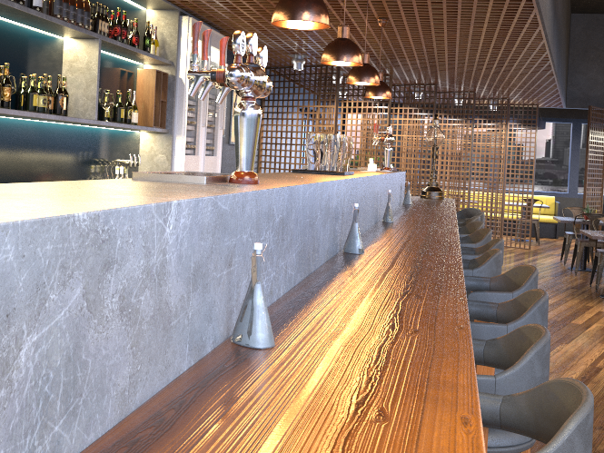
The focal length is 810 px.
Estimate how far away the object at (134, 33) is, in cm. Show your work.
Edges: (137, 19), (133, 47)
Real span ≈ 22.0 cm
Apparent span = √((137 − 133)² + (47 − 19)²) = 28 px
Distance = focal length × real span / apparent span = 810 × 22.0 / 28 = 636.4 cm
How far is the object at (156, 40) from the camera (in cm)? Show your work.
Edges: (155, 27), (156, 55)
Real span ≈ 23.8 cm
Apparent span = √((156 − 155)² + (55 − 27)²) = 28 px
Distance = focal length × real span / apparent span = 810 × 23.8 / 28 = 688.5 cm
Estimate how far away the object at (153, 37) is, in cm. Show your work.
Edges: (153, 24), (152, 54)
Real span ≈ 24.4 cm
Apparent span = √((153 − 152)² + (54 − 24)²) = 30 px
Distance = focal length × real span / apparent span = 810 × 24.4 / 30 = 658.8 cm
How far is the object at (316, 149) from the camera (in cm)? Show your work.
Edges: (315, 133), (313, 170)
Real span ≈ 19.3 cm
Apparent span = √((315 − 313)² + (170 − 133)²) = 37 px
Distance = focal length × real span / apparent span = 810 × 19.3 / 37 = 422.5 cm
